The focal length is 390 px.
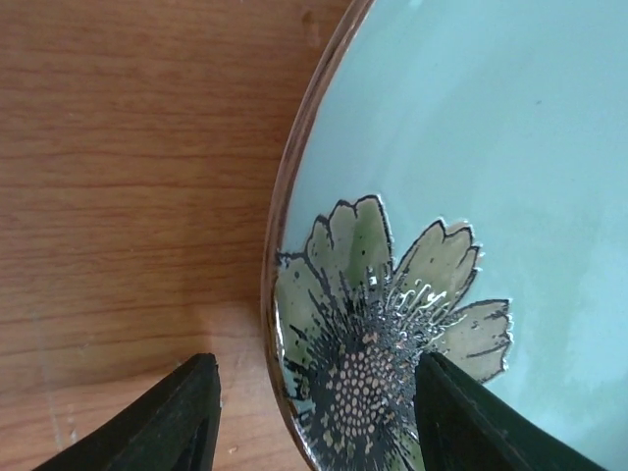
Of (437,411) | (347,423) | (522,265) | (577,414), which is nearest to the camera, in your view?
(437,411)

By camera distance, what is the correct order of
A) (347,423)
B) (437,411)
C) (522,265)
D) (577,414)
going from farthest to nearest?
(577,414) → (522,265) → (347,423) → (437,411)

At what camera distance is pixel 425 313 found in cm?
11.1

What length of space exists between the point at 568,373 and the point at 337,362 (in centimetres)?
9.7

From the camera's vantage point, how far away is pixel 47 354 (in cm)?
8.9

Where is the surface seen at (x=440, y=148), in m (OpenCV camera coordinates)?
(0.034, -0.023, 0.101)

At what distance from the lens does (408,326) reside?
109 mm

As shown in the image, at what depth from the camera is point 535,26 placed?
100 mm

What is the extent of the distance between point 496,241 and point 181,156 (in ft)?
0.301

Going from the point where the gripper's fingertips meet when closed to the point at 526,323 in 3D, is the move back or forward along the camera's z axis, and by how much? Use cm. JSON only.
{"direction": "forward", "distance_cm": 3.1}

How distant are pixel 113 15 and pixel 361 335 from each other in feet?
0.301

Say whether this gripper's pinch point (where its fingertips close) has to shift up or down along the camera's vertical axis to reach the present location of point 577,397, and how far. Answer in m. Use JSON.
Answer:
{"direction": "down", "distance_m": 0.025}

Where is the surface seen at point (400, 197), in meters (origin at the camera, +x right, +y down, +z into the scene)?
(0.024, -0.010, 0.100)

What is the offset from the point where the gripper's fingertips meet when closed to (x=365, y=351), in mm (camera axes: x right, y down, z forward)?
(13, -4, 7)

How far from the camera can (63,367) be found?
0.091 m

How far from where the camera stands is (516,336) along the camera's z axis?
126 mm

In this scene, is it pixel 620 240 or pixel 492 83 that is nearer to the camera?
pixel 492 83

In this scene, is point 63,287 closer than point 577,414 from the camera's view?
Yes

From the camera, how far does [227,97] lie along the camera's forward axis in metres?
0.088

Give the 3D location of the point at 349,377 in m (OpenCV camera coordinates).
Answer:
(0.010, 0.037, 0.100)

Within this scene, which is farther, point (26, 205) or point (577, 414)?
point (577, 414)

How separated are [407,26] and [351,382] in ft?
0.292

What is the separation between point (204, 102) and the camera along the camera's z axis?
0.283 ft

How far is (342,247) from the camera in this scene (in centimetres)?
9.5

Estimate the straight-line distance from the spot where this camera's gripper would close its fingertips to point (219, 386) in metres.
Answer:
0.024

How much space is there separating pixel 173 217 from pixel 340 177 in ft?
0.134
